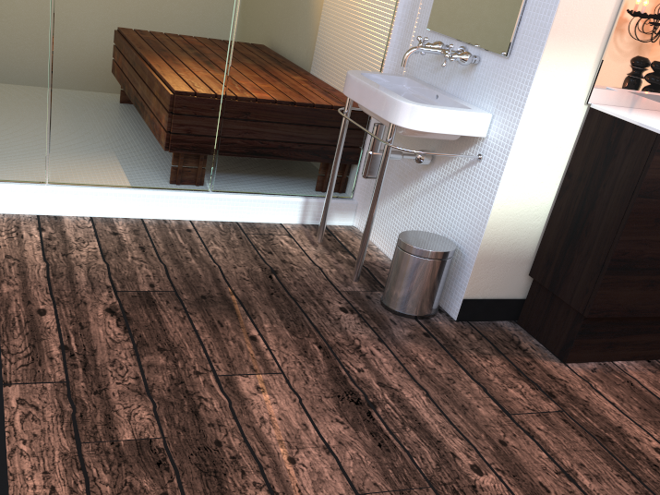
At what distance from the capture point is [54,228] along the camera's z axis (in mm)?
3269

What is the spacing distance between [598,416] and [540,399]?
0.61ft

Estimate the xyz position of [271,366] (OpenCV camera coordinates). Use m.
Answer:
(-0.18, 0.37, 2.52)

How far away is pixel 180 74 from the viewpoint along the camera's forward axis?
3372 mm

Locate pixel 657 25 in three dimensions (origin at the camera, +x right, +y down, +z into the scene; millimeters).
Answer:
(1080, -727, 2796)

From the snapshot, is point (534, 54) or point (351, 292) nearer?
point (534, 54)

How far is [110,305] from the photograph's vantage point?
8.93ft

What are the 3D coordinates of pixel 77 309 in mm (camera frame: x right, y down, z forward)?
(-827, 203, 2650)

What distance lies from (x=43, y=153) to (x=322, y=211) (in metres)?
1.15

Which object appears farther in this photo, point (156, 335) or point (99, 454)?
point (156, 335)

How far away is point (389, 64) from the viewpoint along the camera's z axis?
12.0 ft

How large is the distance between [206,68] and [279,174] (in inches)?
22.7

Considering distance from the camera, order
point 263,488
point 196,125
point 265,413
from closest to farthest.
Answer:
point 263,488 → point 265,413 → point 196,125

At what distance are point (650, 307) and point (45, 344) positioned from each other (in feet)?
6.65

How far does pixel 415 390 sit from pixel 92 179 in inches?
66.9

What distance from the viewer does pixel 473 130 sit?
9.59ft

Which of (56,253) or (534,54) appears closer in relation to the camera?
(534,54)

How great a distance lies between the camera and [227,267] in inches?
126

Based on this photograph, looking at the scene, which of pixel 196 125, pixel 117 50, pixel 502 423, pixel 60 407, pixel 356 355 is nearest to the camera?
pixel 60 407

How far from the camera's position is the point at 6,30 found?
10.1 feet

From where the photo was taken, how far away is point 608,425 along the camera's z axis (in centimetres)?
254

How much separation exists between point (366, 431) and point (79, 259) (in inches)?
53.9

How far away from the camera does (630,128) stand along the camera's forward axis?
2.66 metres
